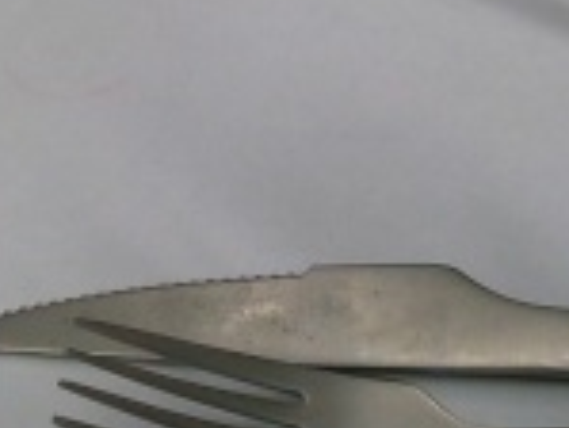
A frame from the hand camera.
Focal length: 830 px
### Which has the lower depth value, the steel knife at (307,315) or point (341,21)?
Going with the steel knife at (307,315).

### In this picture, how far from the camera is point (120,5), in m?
I'd estimate 0.203m.

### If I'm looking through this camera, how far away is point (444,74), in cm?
18.1cm from the camera.

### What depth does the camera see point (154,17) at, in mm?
Estimated at 199mm.

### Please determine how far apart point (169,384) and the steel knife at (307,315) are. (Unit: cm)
Approximately 2.7cm.

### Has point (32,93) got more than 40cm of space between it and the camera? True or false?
False

